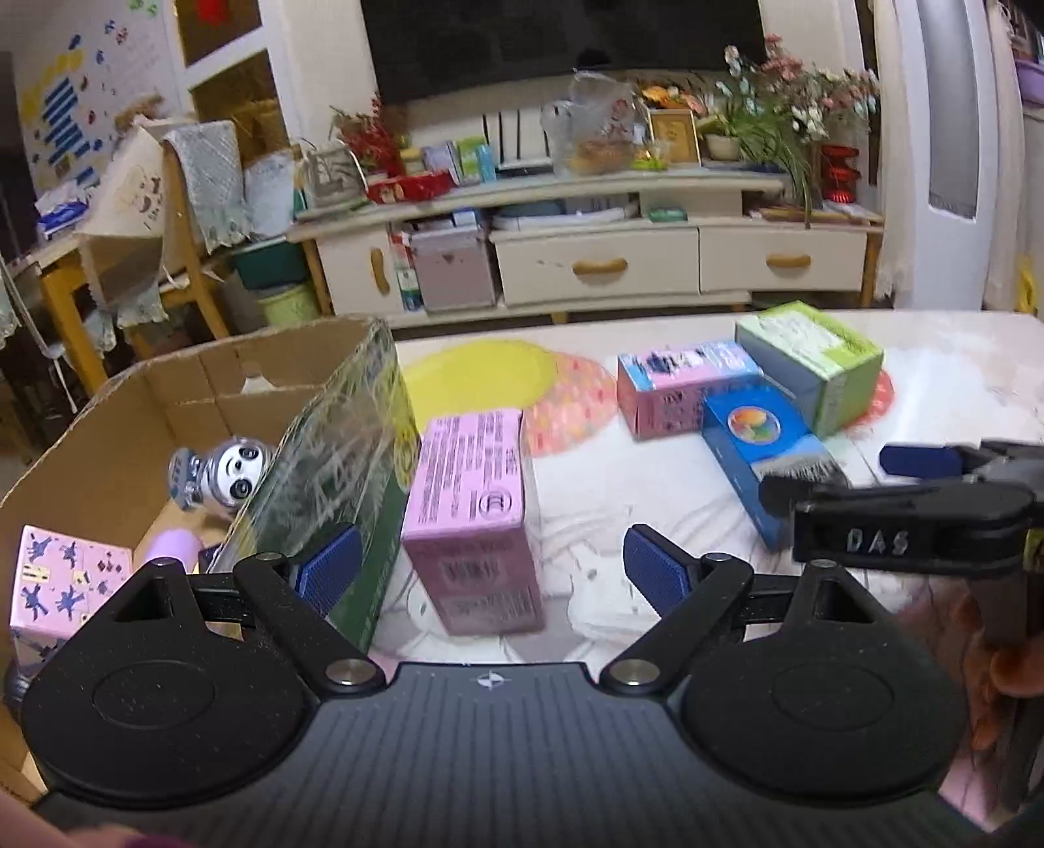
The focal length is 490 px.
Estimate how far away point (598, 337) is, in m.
0.389
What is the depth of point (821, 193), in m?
1.120
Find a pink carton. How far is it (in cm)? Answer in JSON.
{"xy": [472, 509], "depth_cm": 15.5}
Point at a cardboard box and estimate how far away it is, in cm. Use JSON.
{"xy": [216, 372], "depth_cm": 26.7}
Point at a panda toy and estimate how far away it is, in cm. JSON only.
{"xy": [225, 472], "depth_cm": 23.1}
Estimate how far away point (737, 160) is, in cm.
108.9
